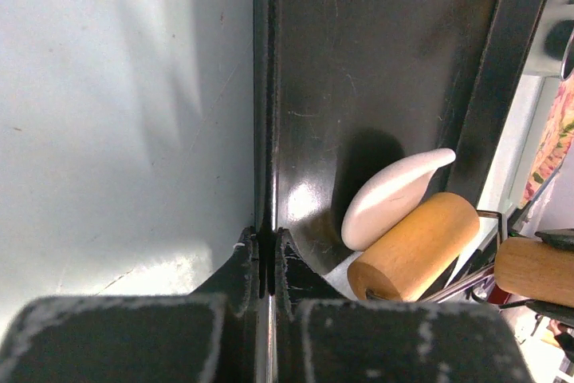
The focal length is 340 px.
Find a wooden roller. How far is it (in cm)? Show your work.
Location: (399, 266)
Opposite edges: (393, 228), (438, 276)
Span in pixels = sqrt((438 - 393)**2 + (276 - 228)**2) = 66 px
Physical span ~ 3.9 cm
Depth = focal length * physical span / span in pixels = 340 * 3.9 / 66 = 20.1 cm
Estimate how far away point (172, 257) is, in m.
0.129
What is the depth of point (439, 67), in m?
0.213
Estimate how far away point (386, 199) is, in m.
0.197
